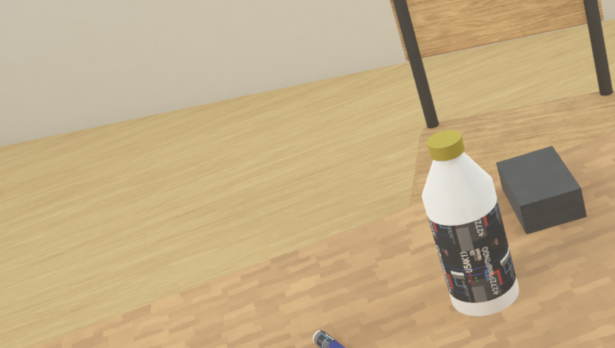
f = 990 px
Estimate depth: point x=422, y=164. I need it in millimeters. 2095
From the block seen at x=541, y=190, how far is the bottle seen at x=468, y=229, in millimeters? 161
Find the distance between point x=422, y=164 and point x=433, y=221. I need it in millimeters. 1249
Would the block seen at x=541, y=190 be farther from the viewpoint than the bottle seen at x=468, y=229? Yep.
Distance of point x=504, y=185 relative to point x=449, y=14, in millimeters? 1127
I need to know which is nearer the camera, point x=364, y=322 or point x=449, y=14. point x=364, y=322
Say the depth of point x=504, y=185. I need it in millimeters. 1026
